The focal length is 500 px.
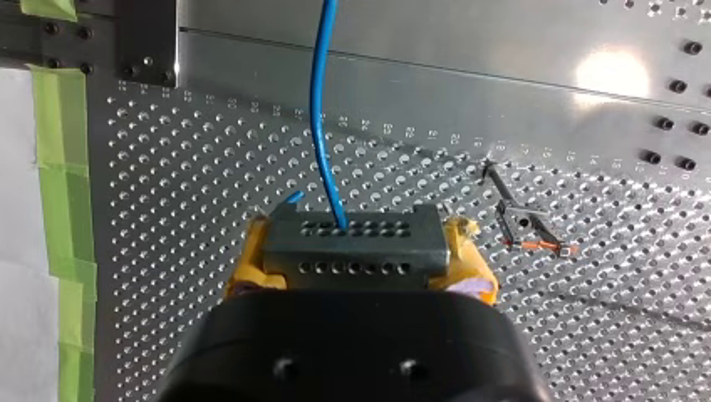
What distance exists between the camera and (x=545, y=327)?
1.662ft

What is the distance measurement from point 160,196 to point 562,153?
37.9 centimetres

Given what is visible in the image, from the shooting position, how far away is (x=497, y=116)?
0.439 m

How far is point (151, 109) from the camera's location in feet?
1.533

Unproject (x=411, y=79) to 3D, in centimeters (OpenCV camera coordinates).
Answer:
(4.7, -11.7, 43.5)

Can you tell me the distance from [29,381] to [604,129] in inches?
27.18

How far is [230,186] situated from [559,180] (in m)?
0.304

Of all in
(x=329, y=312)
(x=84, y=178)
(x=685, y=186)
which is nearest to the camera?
(x=329, y=312)

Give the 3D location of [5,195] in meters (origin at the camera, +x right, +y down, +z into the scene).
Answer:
(-0.365, -0.021, 0.525)

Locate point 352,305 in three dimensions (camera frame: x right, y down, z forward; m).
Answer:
(-0.001, 0.016, 0.088)

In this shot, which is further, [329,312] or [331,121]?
[331,121]

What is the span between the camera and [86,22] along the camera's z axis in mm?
452

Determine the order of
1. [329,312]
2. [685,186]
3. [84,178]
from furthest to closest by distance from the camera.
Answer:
[84,178] > [685,186] > [329,312]

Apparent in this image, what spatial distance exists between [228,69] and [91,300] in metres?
0.305

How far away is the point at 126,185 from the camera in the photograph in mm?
497

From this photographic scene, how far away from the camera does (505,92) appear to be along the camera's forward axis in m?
0.432

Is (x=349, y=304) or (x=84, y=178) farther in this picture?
(x=84, y=178)

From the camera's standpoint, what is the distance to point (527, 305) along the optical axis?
1.641 feet

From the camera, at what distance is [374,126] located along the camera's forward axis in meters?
0.452

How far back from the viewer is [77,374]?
1.934 ft

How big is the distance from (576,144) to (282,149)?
261 mm

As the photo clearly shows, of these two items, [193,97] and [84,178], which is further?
[84,178]

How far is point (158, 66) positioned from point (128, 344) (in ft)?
1.007
